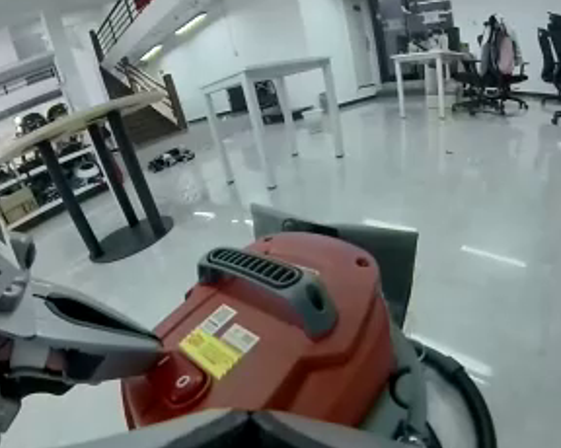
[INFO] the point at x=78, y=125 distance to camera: 112.2 cm.
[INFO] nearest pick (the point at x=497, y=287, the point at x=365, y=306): The point at x=365, y=306.
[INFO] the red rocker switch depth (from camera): 18.4 cm.
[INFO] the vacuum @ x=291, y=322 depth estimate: 21.7 cm.
